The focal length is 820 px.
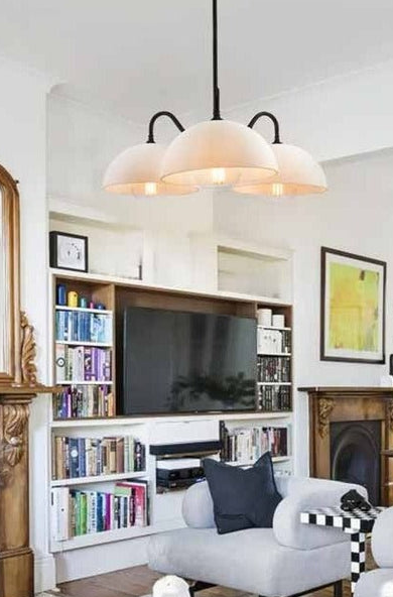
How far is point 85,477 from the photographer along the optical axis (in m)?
5.04

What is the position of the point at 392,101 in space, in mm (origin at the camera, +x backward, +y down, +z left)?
(-4637, -1104, -1100)

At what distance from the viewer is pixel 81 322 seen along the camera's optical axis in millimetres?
5111

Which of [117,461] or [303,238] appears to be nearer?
[117,461]

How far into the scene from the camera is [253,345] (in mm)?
6165

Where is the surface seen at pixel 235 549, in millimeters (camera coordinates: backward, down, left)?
(-3900, 1207, -187)

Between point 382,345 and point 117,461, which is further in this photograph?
point 382,345

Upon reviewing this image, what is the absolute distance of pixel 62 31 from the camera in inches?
168

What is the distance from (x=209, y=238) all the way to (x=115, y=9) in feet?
7.27

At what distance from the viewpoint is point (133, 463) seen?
5.32m

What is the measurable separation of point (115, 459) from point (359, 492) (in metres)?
1.78

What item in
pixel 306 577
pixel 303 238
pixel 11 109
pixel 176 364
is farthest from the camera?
pixel 303 238

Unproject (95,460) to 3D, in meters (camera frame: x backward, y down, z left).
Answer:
(-5.12, 1.01, 0.64)

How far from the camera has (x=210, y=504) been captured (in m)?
4.39

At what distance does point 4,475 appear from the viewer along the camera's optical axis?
444 centimetres

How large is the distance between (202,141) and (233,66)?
81.7 inches

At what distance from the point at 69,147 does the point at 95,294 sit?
3.11 feet

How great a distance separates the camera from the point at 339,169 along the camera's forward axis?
22.5 ft

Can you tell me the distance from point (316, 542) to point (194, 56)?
2641 millimetres

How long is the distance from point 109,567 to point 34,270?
195 cm

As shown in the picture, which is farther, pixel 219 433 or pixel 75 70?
pixel 219 433

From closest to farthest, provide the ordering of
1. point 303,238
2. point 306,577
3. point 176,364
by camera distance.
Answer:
point 306,577 < point 176,364 < point 303,238

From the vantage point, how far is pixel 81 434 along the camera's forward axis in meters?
5.24
